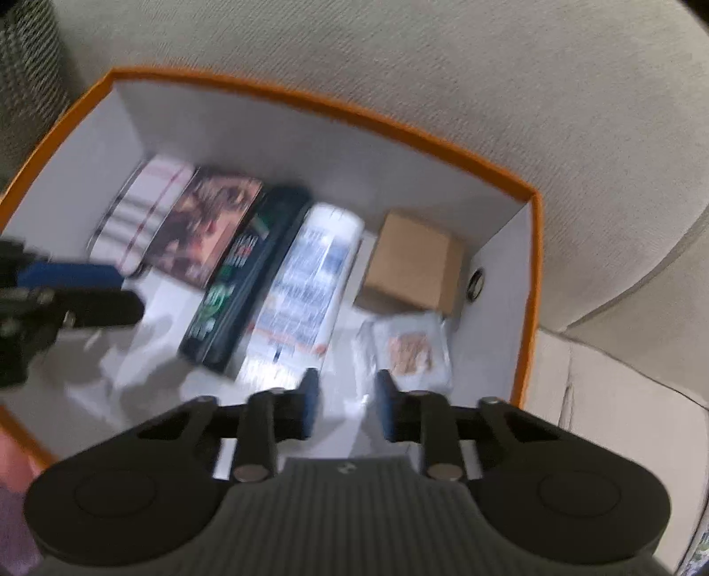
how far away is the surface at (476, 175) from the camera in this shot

0.168 meters

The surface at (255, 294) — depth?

0.196 meters

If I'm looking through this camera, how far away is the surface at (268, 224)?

0.208 meters

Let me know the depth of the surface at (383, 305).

0.212 meters

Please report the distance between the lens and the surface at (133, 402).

0.177 meters

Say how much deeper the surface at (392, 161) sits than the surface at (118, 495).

0.138 meters

